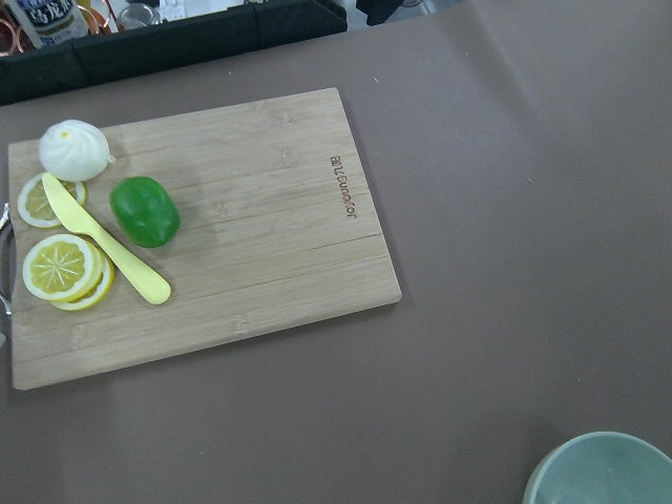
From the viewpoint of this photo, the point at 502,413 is 42.3 cm away.
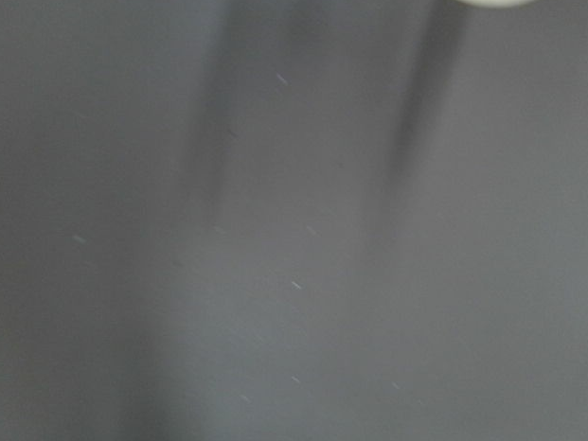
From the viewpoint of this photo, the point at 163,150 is 25.7 cm away.
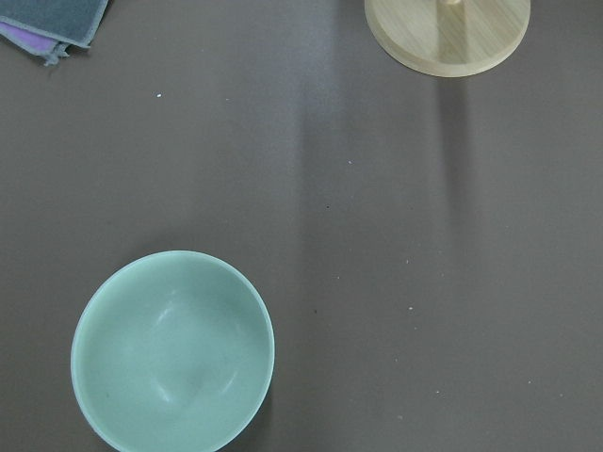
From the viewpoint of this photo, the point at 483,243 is 35.5 cm away.
